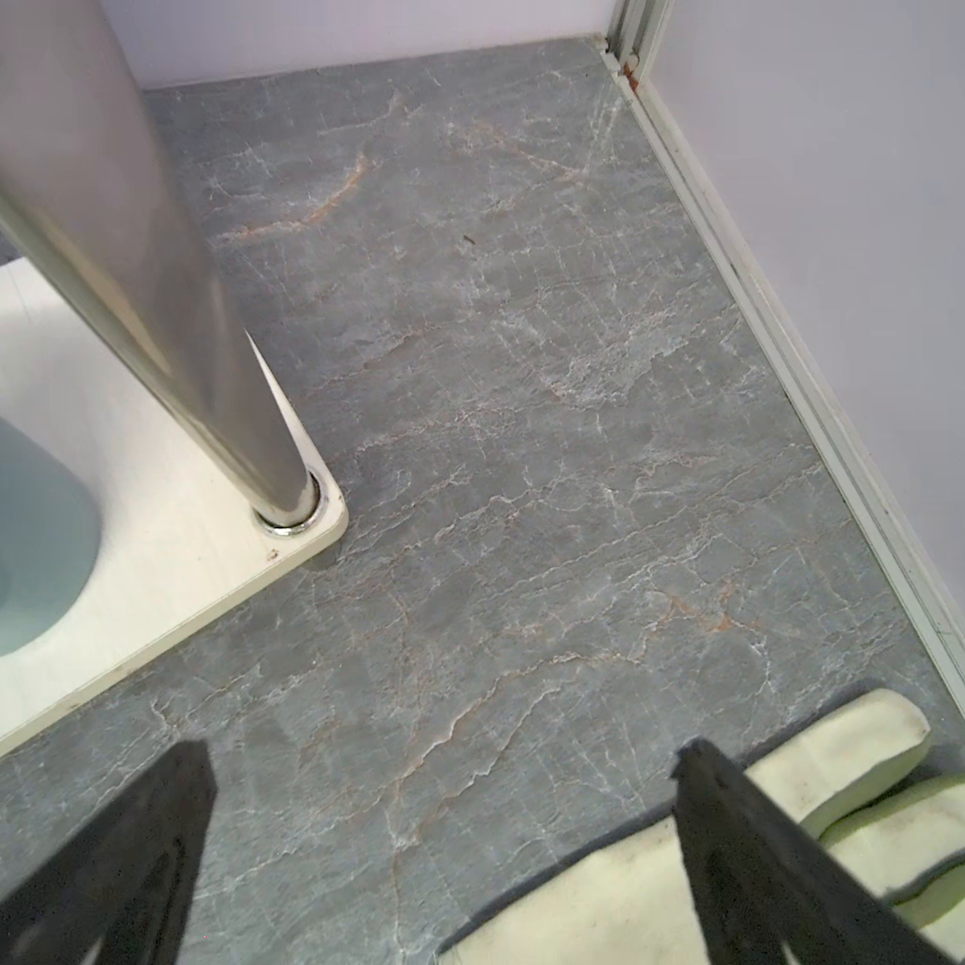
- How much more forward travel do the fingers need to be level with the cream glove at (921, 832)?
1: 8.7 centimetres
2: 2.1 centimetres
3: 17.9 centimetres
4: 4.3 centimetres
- 1
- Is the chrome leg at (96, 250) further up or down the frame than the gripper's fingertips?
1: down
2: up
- 2
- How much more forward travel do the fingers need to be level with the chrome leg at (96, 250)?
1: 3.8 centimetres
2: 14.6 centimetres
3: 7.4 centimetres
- 1
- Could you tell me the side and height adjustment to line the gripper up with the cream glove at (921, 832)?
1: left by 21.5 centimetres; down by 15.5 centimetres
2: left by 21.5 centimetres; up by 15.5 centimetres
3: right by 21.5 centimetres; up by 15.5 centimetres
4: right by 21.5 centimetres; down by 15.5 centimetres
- 4
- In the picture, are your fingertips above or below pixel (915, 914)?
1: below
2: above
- 2
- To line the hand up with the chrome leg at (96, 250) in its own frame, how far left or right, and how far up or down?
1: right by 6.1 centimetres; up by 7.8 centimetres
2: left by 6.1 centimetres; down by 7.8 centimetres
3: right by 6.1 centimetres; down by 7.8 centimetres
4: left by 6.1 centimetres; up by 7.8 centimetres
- 4
